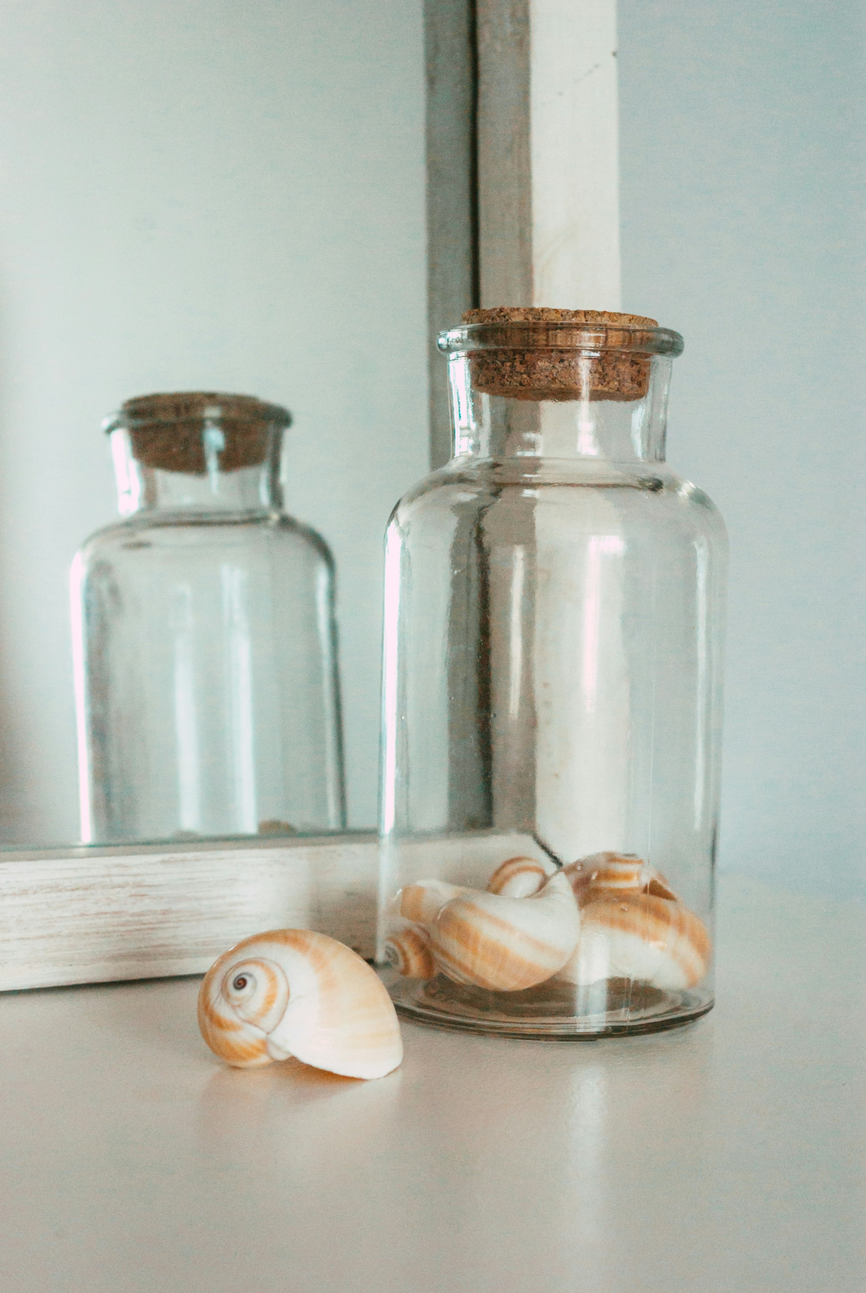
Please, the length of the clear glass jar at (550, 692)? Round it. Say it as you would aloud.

Six inches.

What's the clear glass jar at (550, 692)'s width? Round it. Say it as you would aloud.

Three inches.

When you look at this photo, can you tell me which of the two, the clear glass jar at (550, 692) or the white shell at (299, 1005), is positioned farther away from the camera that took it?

The clear glass jar.

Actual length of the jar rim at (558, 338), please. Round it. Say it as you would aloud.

Two inches.

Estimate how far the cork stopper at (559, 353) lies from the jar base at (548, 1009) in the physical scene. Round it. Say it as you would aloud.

Five inches.

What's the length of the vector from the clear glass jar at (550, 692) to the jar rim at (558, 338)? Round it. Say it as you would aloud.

Three inches.

